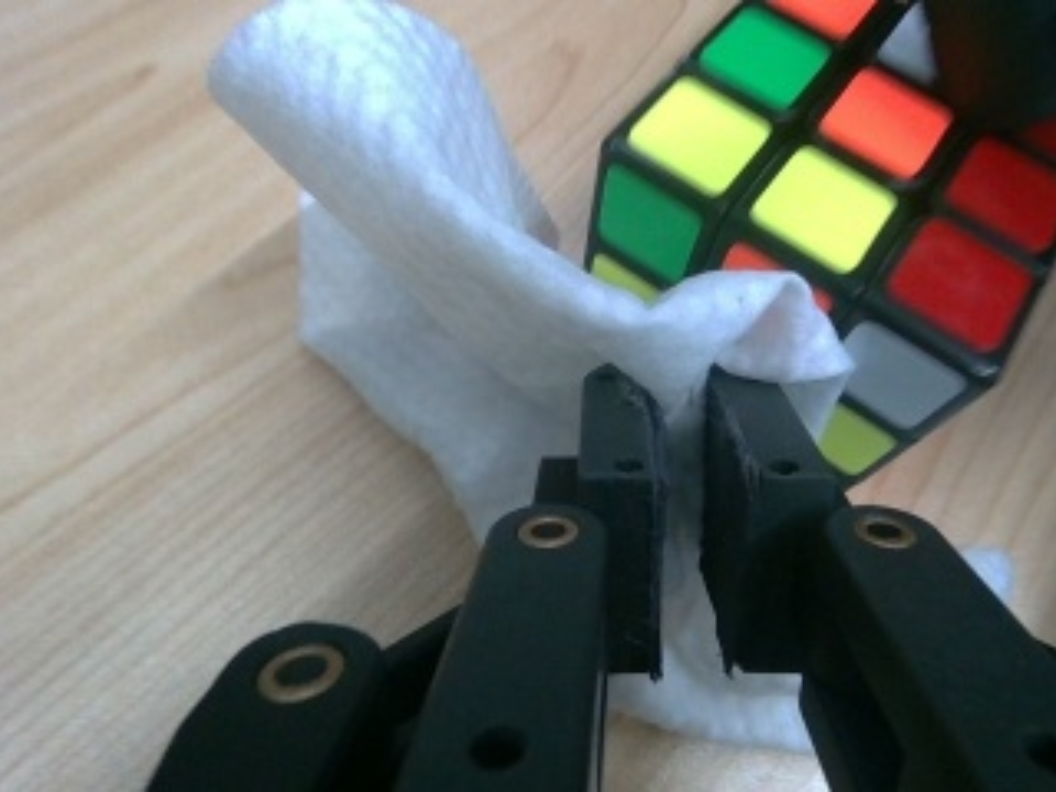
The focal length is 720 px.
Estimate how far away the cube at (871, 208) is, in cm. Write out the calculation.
True size ≈ 5.5 cm
Opposite edges: (688, 59), (1020, 330)
Size in pixels = √((1020 − 688)² + (330 − 59)²) = 429 px
Depth = focal length × true size ÷ size in pixels = 720 × 5.5 ÷ 429 = 9.2 cm
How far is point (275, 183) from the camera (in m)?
0.149
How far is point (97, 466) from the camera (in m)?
0.121
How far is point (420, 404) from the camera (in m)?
0.123
